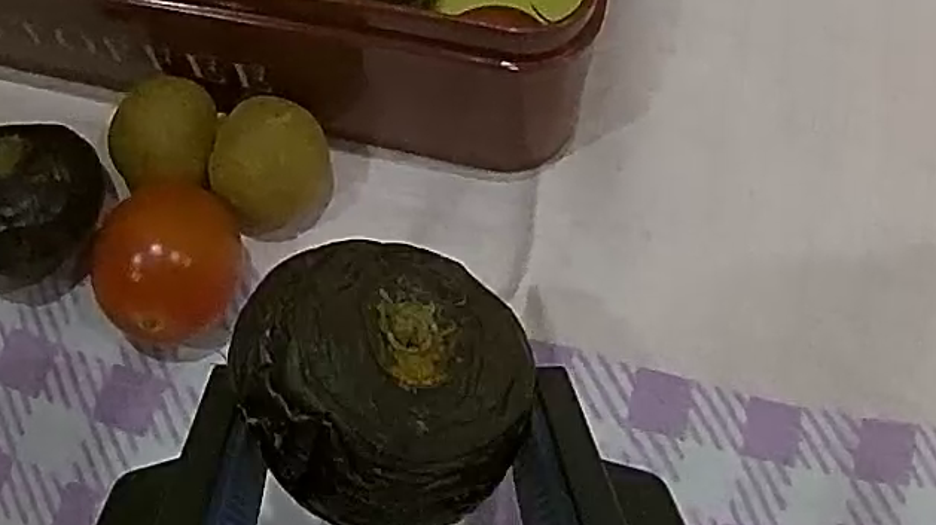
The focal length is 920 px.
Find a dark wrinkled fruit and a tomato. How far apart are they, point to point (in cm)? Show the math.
Dark wrinkled fruit: pixel (386, 406), depth ≈ 10.5 cm
Tomato: pixel (168, 263), depth ≈ 16.4 cm
Difference across the image ≈ 4.1 cm
Depth difference = 16.4 - 10.5 = 5.9 cm
Straight-line distance = √(difference across the image² + depth difference²) = √(4.1² + 5.9²) = 7.2 cm
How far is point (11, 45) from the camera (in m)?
0.20
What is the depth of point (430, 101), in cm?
17.3
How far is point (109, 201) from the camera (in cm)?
19.2
